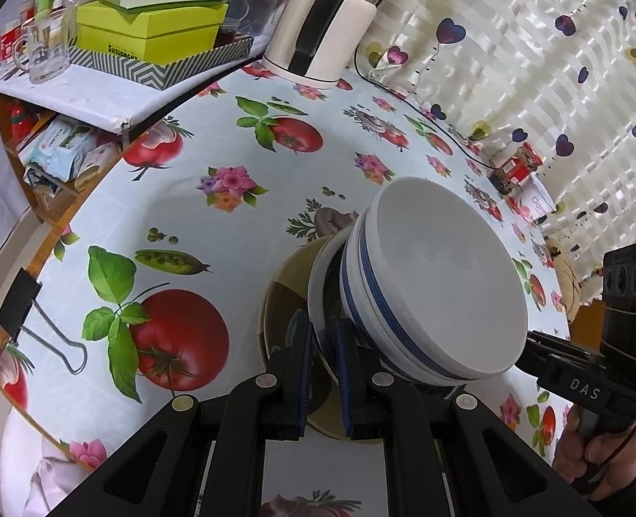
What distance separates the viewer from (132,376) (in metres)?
0.127

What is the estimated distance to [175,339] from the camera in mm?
151

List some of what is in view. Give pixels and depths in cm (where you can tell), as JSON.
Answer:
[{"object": "white electric kettle", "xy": [324, 32]}, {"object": "tomato-print tablecloth", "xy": [218, 147], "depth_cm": 24.0}, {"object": "beige plate", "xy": [280, 311], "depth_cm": 15.4}, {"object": "white plate", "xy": [319, 280], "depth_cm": 13.8}, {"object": "striped tray", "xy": [165, 76], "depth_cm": 23.9}, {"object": "binder clip", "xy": [28, 315]}]

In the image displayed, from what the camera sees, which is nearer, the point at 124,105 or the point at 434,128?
the point at 124,105

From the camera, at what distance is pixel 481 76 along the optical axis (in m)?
0.428

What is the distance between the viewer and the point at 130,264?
159 mm

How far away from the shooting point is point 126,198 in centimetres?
17.7

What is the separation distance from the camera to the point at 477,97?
478 millimetres

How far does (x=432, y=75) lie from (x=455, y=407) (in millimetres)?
645

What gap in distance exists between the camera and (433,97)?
0.527 m

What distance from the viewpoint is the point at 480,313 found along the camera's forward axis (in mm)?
120

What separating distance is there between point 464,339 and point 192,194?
215 millimetres

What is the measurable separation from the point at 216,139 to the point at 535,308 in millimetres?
528

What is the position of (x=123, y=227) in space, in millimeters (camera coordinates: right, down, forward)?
(-147, -23, 167)

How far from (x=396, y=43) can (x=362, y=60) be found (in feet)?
0.319

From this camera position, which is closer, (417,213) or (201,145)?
(417,213)

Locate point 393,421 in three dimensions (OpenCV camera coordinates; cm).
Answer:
(2.0, 4.3, 6.0)

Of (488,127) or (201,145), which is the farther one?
(488,127)
